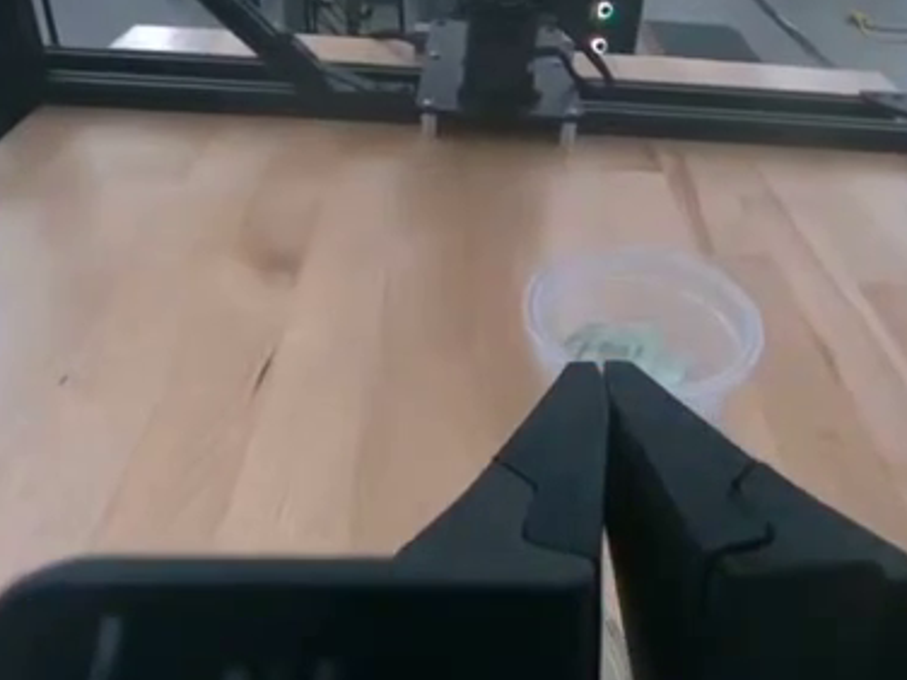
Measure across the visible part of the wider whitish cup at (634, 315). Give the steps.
Real span: about 10.5 cm
Endpoints: (529, 285), (761, 352)
Apparent span = sqrt((761 - 529)^2 + (352 - 285)^2) = 241 px
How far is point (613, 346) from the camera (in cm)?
39.7
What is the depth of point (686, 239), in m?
0.504
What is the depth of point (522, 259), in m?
0.470
